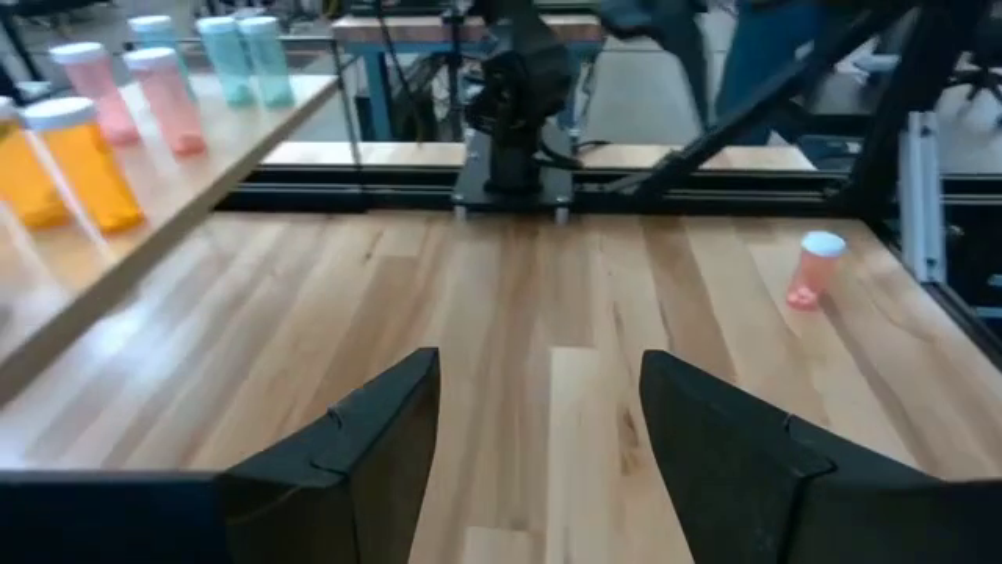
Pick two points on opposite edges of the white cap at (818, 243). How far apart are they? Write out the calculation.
Actual size ≈ 3.1 cm
Opposite edges: (802, 243), (844, 243)
Size in pixels = 844 - 802 = 42 px
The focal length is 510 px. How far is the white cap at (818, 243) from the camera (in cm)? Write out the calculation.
Distance from the camera = focal length × actual size / size in pixels = 510 × 3.1 / 42 = 37.6 cm
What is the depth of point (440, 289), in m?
0.462
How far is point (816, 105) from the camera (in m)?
1.860
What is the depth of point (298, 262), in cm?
50.3
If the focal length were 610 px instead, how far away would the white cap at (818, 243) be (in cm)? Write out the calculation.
Distance from the camera = focal length × actual size / size in pixels = 610 × 3.1 / 42 = 45.0 cm
